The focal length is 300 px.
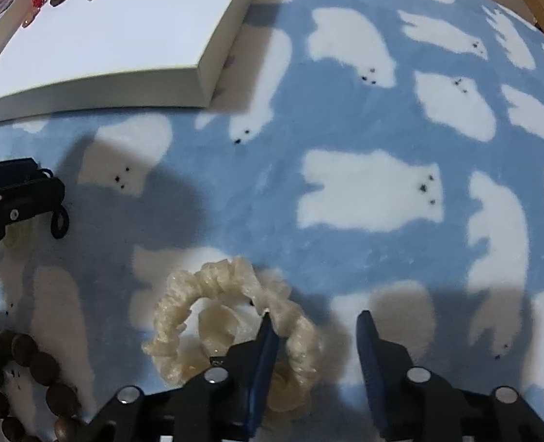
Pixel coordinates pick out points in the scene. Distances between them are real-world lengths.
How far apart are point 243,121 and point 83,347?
5.83 inches

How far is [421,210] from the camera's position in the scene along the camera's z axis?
0.136 m

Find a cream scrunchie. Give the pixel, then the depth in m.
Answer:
(199, 295), 0.112 m

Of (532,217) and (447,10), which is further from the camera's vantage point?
(447,10)

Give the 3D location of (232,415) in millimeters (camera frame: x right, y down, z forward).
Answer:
(-12, 48, 63)

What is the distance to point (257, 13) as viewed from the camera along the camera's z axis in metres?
0.175

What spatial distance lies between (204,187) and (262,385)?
0.321 feet

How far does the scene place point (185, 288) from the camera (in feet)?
0.360

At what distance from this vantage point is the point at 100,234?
141mm

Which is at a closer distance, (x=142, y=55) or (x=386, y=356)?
(x=386, y=356)

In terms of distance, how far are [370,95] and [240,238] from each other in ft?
0.351

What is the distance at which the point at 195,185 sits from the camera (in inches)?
5.72

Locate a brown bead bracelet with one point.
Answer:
(24, 398)

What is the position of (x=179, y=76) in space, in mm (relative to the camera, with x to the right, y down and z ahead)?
(-47, -70, 128)

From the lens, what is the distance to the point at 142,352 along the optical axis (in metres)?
0.126

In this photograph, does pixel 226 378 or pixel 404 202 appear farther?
pixel 404 202

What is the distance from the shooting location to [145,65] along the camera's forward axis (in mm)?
124

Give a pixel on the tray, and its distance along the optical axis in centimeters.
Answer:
[199, 72], 12.5 centimeters

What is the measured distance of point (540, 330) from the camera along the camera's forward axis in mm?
116

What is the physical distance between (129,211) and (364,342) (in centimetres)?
12.6
